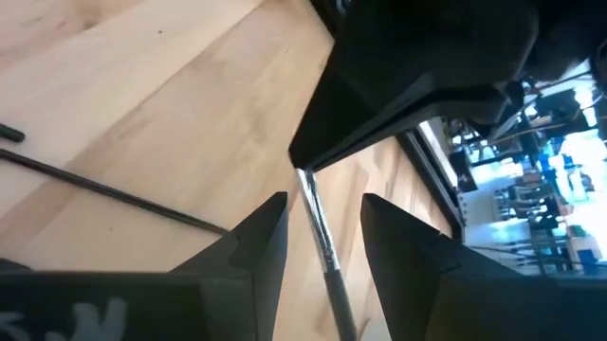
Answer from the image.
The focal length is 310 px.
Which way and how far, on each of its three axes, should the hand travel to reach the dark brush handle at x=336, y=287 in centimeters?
right by 0.2, then down by 2.3, then back by 0.6
